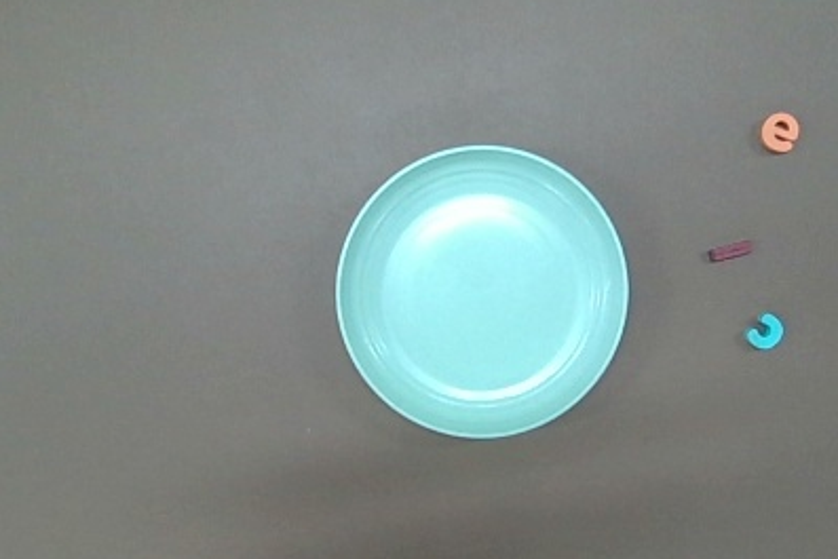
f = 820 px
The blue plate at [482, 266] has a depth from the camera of 0.57 m.
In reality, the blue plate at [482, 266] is 0.20 m wide.
